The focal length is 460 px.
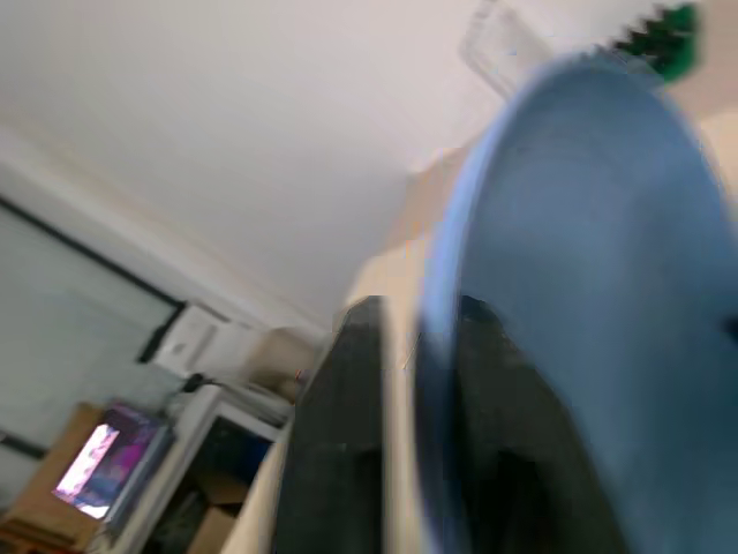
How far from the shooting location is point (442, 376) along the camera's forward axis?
0.231 ft

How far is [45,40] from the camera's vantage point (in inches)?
36.26

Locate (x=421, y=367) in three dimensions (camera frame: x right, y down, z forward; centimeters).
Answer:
(0.9, 1.5, 7.4)

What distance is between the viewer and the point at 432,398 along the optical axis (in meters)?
0.071

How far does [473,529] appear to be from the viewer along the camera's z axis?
2.52 inches

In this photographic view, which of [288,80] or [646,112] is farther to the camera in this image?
[288,80]

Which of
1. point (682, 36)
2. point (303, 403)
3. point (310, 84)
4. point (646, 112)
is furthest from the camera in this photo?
point (310, 84)

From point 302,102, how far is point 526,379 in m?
0.834

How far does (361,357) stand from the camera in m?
0.073

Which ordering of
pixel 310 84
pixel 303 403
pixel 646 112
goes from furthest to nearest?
pixel 310 84, pixel 646 112, pixel 303 403

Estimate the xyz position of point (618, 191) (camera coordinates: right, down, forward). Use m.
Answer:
(0.088, -0.030, 0.157)

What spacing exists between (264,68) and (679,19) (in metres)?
0.611

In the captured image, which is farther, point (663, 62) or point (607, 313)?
point (663, 62)

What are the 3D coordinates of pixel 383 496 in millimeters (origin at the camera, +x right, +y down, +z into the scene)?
(3, 29, 60)

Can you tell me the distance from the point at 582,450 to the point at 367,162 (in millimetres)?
855

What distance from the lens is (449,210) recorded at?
3.29 inches

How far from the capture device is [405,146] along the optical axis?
82.0 centimetres

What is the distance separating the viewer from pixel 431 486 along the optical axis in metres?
0.071

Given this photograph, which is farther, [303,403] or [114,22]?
[114,22]

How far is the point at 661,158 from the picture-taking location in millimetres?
157

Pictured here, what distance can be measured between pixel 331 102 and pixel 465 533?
2.675ft

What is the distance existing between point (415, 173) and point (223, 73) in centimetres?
39.9
